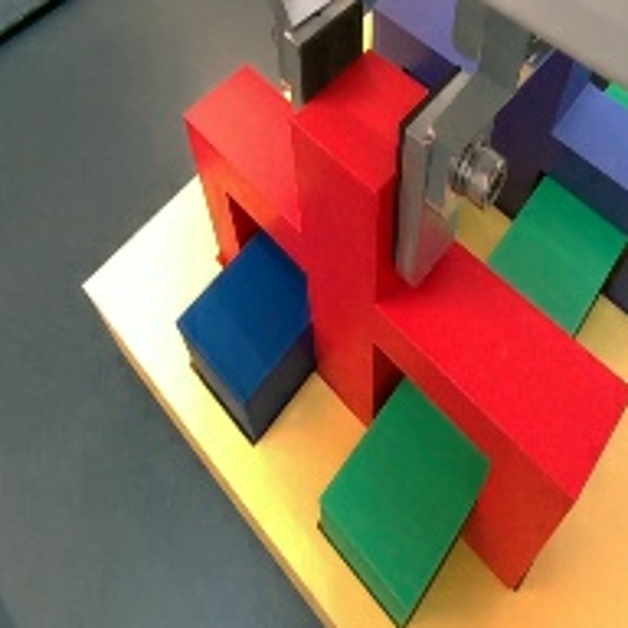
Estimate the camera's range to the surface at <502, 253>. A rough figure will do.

19 cm

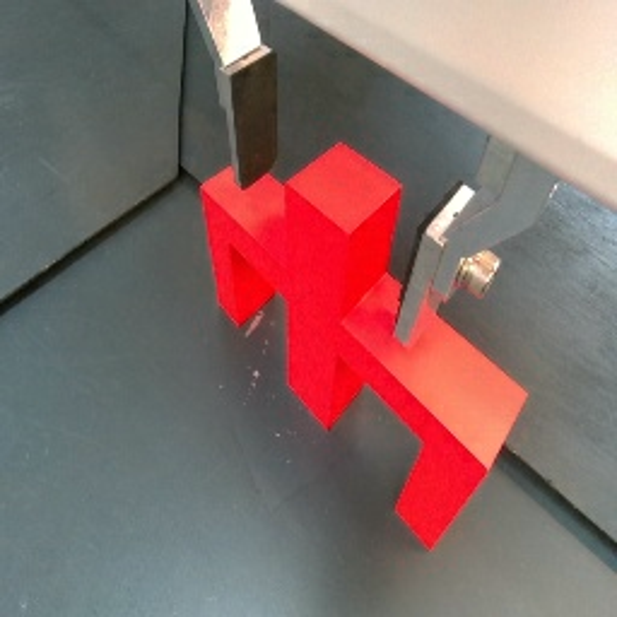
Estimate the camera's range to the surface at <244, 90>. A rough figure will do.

15 cm

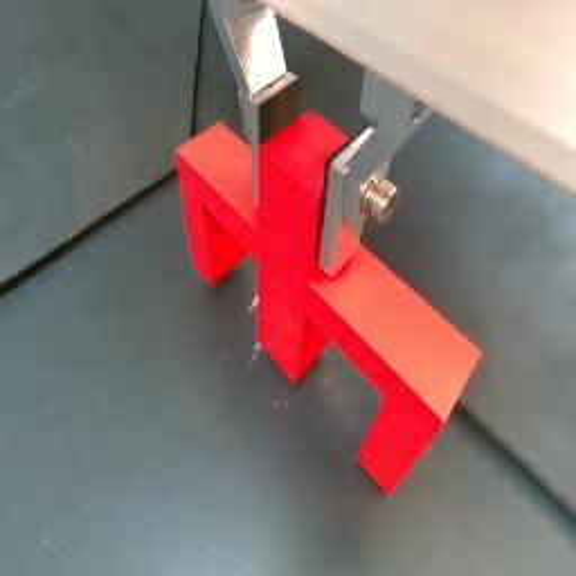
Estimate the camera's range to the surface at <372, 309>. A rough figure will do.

14 cm

